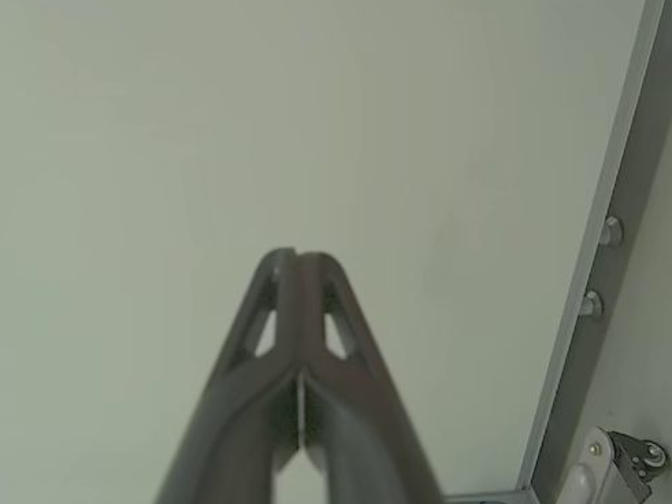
The camera's distance to the surface at (445, 67) comes out to 65 cm.
The camera's distance to the surface at (266, 82) comes out to 63 cm.
The surface at (552, 338) is at a depth of 85 cm.
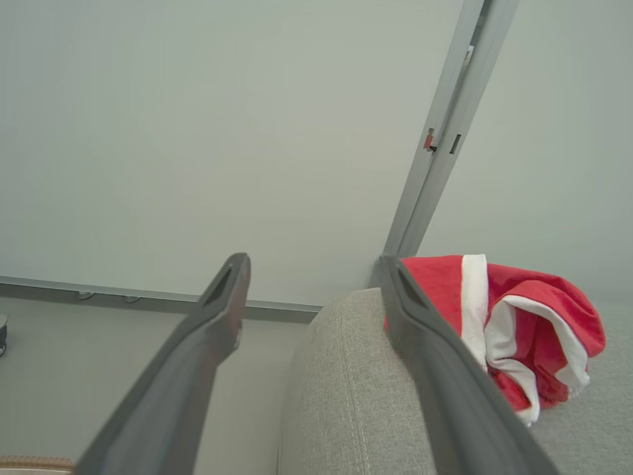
The camera's distance to the surface at (318, 426) comes out to 29 cm.
The camera's distance to the surface at (324, 391) comes out to 31 cm.
The surface at (189, 416) is at a depth of 6 cm.
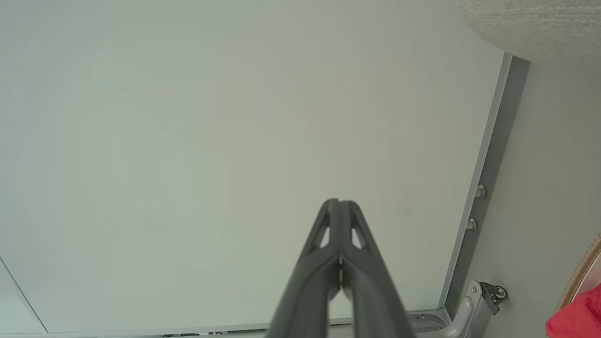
The camera's distance to the surface at (205, 61) comes out to 60 cm.
The camera's distance to the surface at (207, 136) comes out to 66 cm.
The surface at (9, 187) is at a depth of 68 cm.
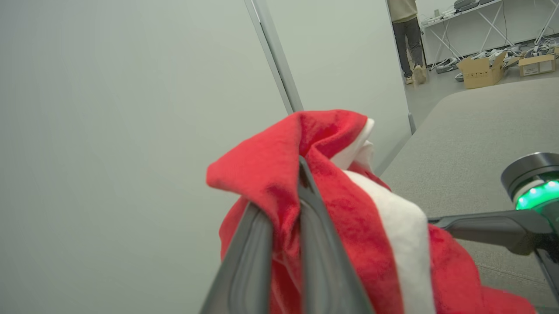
The camera's distance to the surface at (125, 218) comes out to 43 cm.
The camera's distance to the surface at (70, 298) comes out to 37 cm.
The surface at (487, 29) is at a depth of 266 cm.
